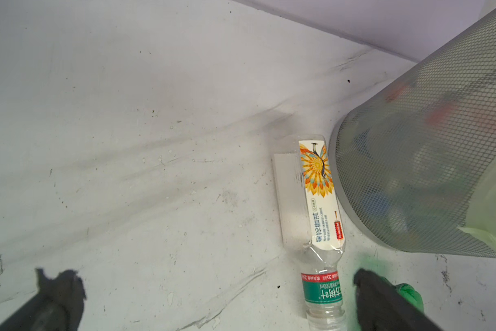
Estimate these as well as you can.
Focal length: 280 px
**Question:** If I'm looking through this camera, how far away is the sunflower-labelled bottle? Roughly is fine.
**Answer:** 30 cm

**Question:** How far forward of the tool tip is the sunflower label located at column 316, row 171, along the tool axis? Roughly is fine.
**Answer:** 20 cm

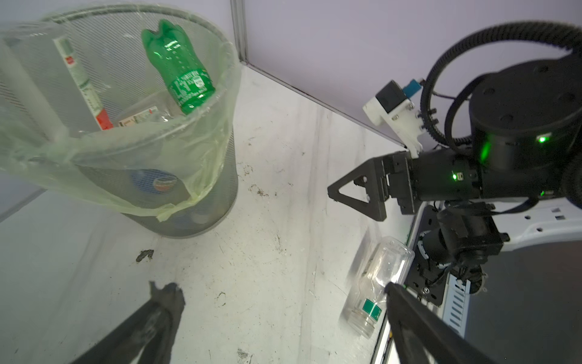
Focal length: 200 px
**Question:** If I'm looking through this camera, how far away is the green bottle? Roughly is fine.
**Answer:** 27 cm

